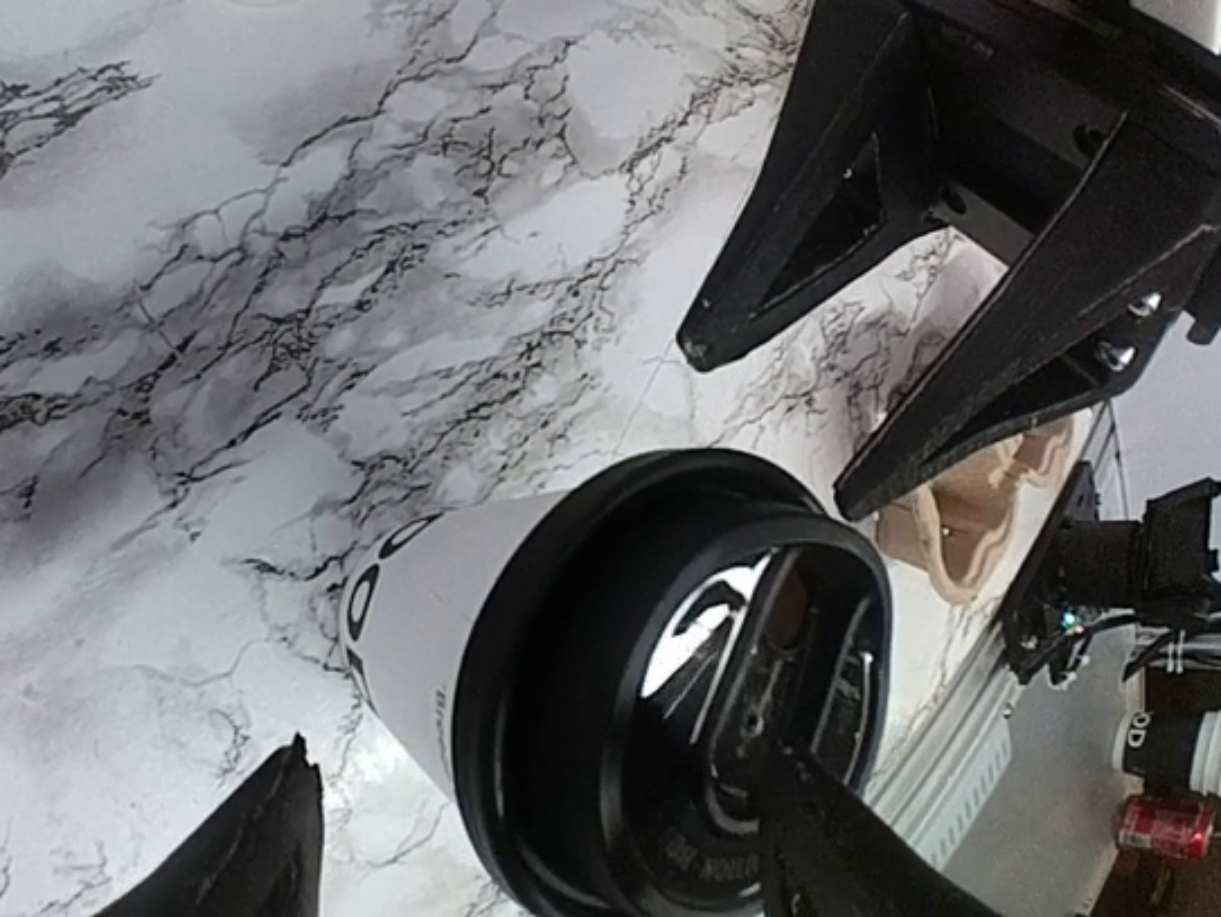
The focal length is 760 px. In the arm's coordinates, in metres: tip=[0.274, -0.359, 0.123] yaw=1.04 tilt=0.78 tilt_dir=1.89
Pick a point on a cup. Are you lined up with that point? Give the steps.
Cup: at (591, 659)
Going straight down, the gripper lands at: (539, 787)
Error right in the picture ≈ 0.006 m
Error up in the picture ≈ 0.019 m
Picture right, in the arm's axes = (cos(yaw), sin(yaw)) = (cos(1.04), sin(1.04)) = (0.506, 0.862)
Picture up, in the arm's axes = (-sin(yaw), cos(yaw)) = (-0.862, 0.506)
Move = error right × picture right + error up × picture up = 0.006 × (0.506, 0.862) + 0.019 × (-0.862, 0.506) = (-0.013, 0.015) m
Goal = tip + move = (0.274, -0.359) + (-0.013, 0.015) = (0.261, -0.344) m
Length of the move = √((-0.013)² + 0.015²) = 0.01985 m
Lined up (within 0.02 m)? 0.01985 < 0.02, so yes
